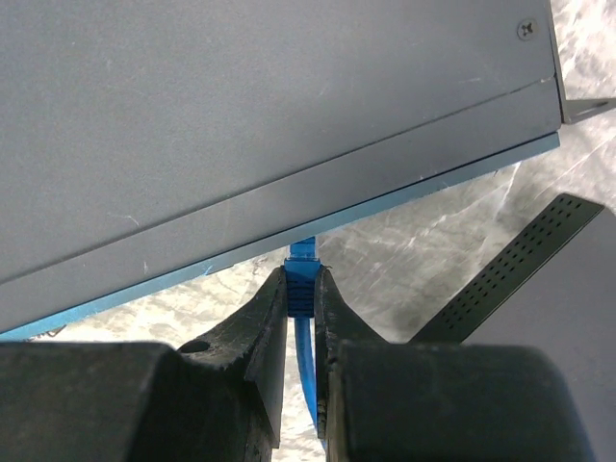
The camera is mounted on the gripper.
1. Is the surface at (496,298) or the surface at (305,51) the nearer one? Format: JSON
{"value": "surface at (305,51)"}
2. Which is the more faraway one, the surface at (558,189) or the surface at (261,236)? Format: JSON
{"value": "surface at (558,189)"}
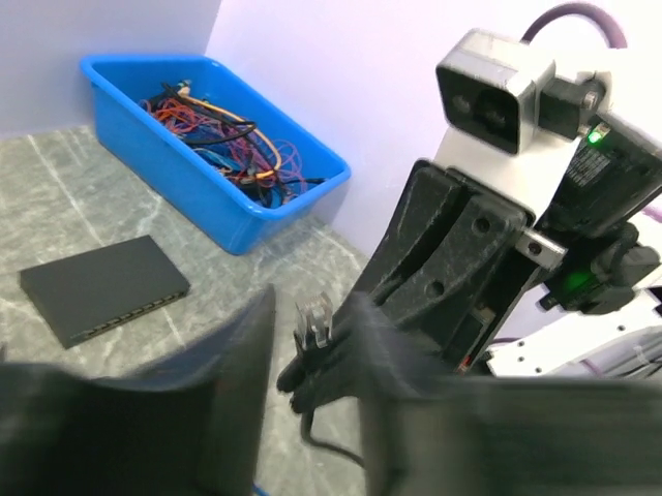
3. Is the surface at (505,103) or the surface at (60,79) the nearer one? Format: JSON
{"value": "surface at (505,103)"}
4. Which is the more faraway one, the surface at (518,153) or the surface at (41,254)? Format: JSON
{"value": "surface at (41,254)"}
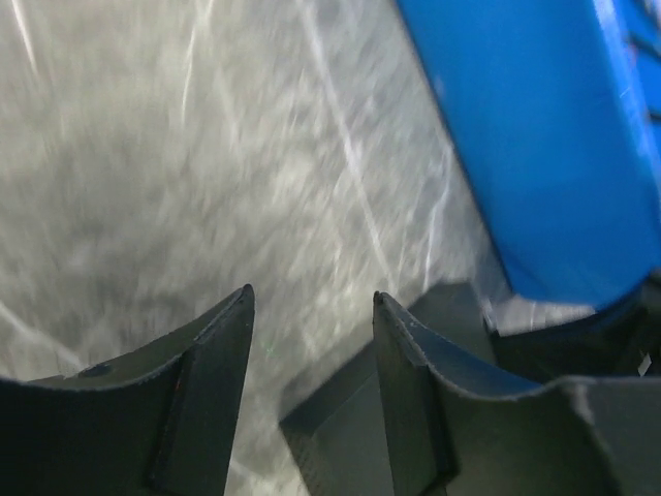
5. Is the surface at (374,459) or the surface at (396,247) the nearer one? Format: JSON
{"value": "surface at (374,459)"}
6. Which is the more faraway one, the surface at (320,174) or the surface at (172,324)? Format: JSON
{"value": "surface at (320,174)"}
